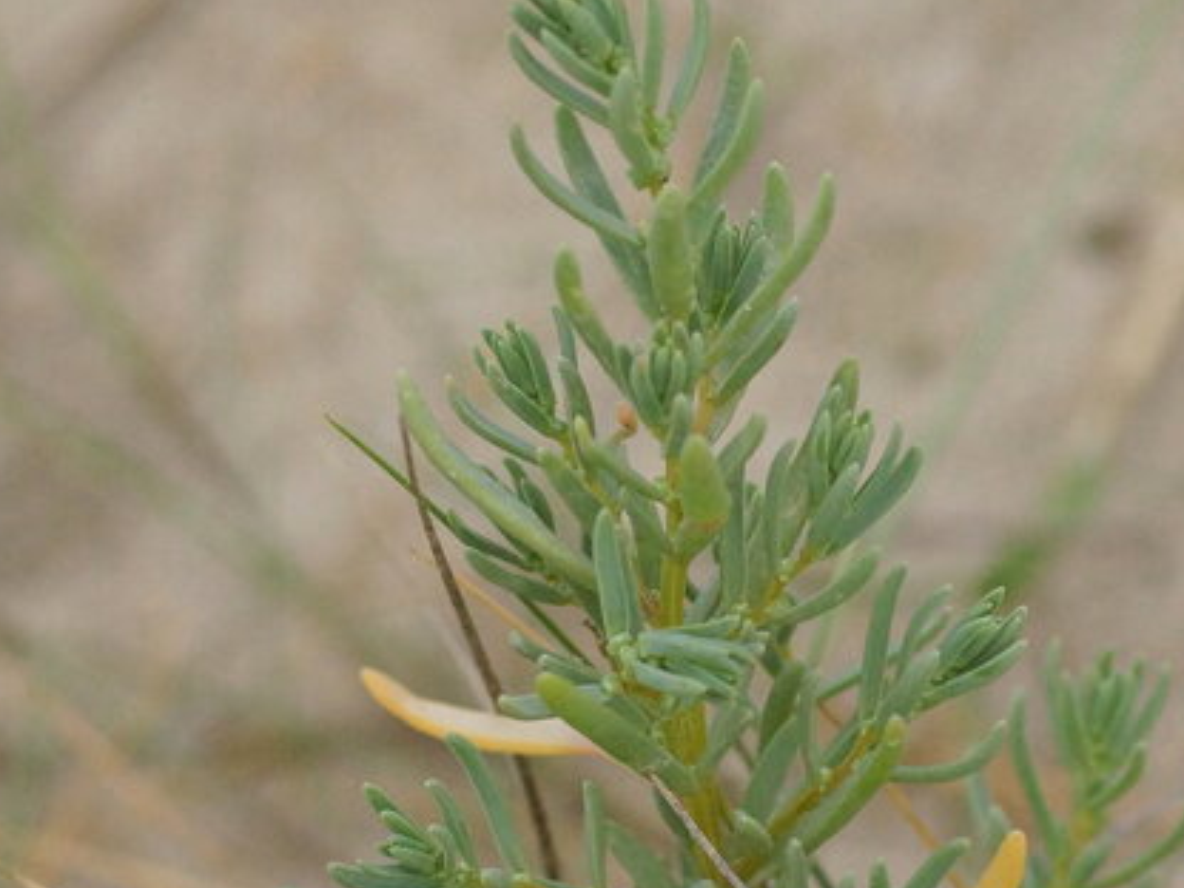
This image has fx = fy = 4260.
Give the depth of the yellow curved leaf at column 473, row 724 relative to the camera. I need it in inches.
17.9 in
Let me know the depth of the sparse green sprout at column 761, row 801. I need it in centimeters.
44.6 cm
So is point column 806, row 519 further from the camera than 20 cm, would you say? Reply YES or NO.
YES
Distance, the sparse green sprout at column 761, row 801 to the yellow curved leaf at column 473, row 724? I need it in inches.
1.3 in
